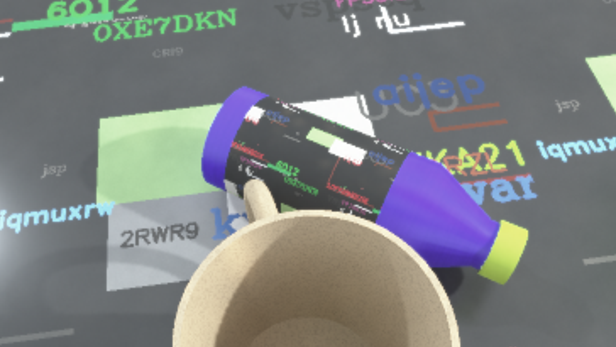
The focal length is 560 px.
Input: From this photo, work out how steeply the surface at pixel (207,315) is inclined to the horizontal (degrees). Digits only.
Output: 88
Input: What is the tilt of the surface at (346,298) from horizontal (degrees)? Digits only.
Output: 84
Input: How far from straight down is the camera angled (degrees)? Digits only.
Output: 33
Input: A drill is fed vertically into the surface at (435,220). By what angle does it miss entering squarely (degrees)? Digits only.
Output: 38
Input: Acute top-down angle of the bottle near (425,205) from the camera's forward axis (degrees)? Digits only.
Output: 64
